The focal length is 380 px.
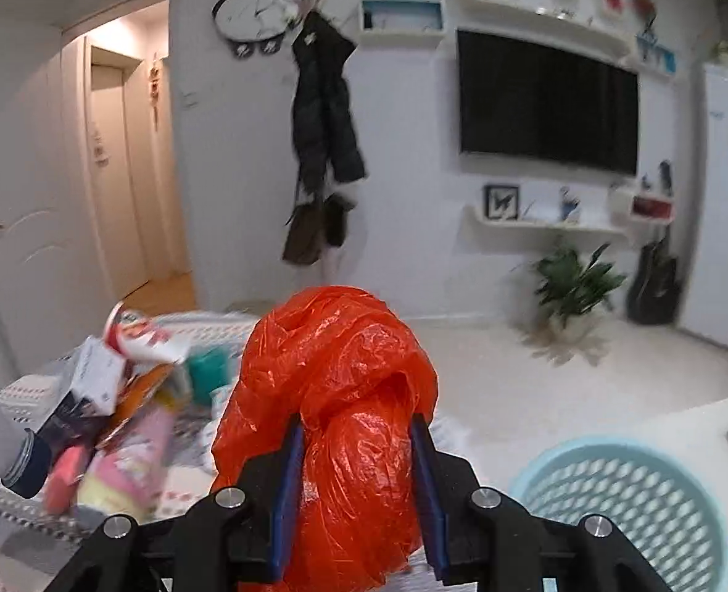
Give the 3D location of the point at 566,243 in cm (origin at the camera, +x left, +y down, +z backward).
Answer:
(-107.9, -30.3, -182.8)

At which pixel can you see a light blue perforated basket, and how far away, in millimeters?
(632, 515), 331 millimeters

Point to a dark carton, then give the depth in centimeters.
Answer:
[82,391], 20.1 centimeters

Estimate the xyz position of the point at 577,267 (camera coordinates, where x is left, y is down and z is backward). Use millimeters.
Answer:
(-1041, -161, -1651)

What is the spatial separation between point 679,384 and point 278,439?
2063mm

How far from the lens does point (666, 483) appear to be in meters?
0.298

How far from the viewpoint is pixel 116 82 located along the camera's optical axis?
238.9 cm

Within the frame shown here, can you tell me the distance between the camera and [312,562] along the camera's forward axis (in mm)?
80

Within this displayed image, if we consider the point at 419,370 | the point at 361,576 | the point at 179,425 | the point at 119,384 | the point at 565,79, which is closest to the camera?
the point at 361,576

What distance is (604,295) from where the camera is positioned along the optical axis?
156.4 cm

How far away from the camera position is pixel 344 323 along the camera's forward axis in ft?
0.378

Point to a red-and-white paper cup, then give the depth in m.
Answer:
(137,336), 0.263 m

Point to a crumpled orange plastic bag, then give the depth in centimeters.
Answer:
(342,428), 9.7 centimeters

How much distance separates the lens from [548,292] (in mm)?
1725

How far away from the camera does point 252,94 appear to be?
5.099ft

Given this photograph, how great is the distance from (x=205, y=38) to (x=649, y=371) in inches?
107.10

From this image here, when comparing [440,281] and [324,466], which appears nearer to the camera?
[324,466]

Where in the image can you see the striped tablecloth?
[21,526]

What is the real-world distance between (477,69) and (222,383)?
1763 mm

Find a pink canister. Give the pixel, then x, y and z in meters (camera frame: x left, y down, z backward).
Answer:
(126, 471), at (0.161, 0.113, -0.199)

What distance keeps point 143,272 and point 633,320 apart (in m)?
3.883

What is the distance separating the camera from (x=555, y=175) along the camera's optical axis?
1733 mm

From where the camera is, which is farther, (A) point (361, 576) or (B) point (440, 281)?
(B) point (440, 281)
